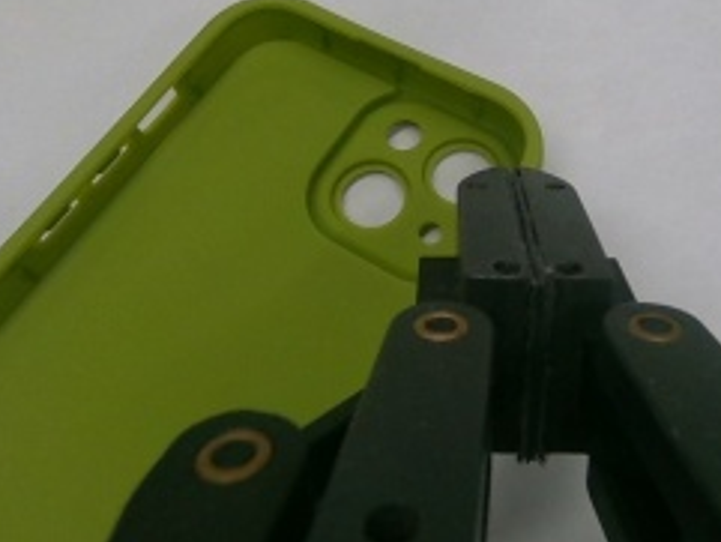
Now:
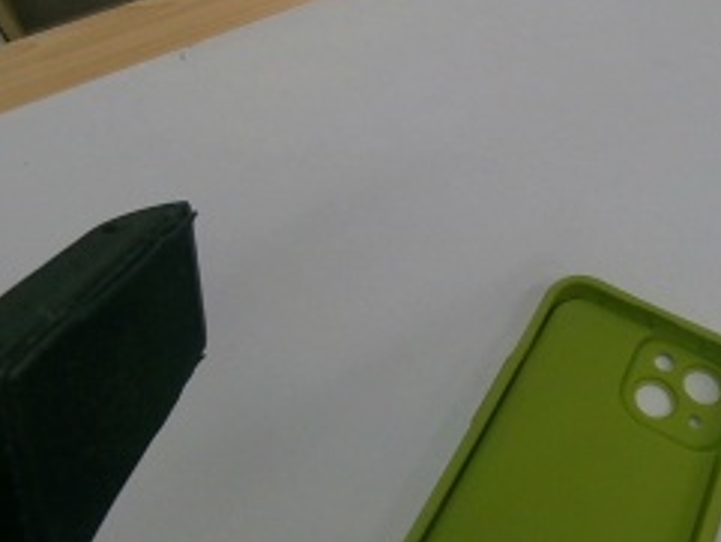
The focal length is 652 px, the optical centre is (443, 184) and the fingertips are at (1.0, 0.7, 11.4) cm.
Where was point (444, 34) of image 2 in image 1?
out of view
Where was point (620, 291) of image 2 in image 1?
[343, 21]
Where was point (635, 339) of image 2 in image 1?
[362, 101]
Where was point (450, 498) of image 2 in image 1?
out of view
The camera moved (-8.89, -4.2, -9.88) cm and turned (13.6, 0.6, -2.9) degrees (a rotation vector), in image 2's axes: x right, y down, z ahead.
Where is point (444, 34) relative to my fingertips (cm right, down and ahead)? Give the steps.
Same point in image 1: out of view, so can't triangulate
Depth by eye ≈ 36.5 cm
Right of the camera = (x − centre x) × depth ÷ focal length = (444 − 443) × 36.5 ÷ 652 = 0.1 cm
Down from the camera = (y − centre y) × depth ÷ focal length = (34 − 184) × 36.5 ÷ 652 = -8.4 cm
From the fingertips = (right, down, depth) − fingertips = (0.1, -8.4, 36.5) − (1.0, 0.7, 11.4) = (-0.9, -9.1, 25.1) cm
Between the fingers? no
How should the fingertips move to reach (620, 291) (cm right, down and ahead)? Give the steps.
Same point in image 1: (343, 21)
Lens distortion: small
With the camera's turn undone = (343, 21) rotated by (-13.6, -0.6, 2.9) degrees = (343, 174)
Parallax in x = 343 − 620 = -277 px
Pixels from centre = 343 − 443 = -100 px
Depth = (focal length × move right − pixels from centre × move ahead) ÷ parallax = (652 × (-8.89) − (-100) × (-9.88)) ÷ (-277) = (-5796.28 − 988) ÷ (-277) = -6784.28 ÷ (-277) = 24.5 cm
Right of the camera = (x − centre x) × depth ÷ focal length = (620 − 443) × 24.5 ÷ 652 = 6.7 cm
Down from the camera = (y − centre y) × depth ÷ focal length = (291 − 184) × 24.5 ÷ 652 = 4.0 cm
From the fingertips = (right, down, depth) − fingertips = (6.7, 4.0, 24.5) − (1.0, 0.7, 11.4) = (5.7, 3.3, 13.1) cm
Between the fingers? no
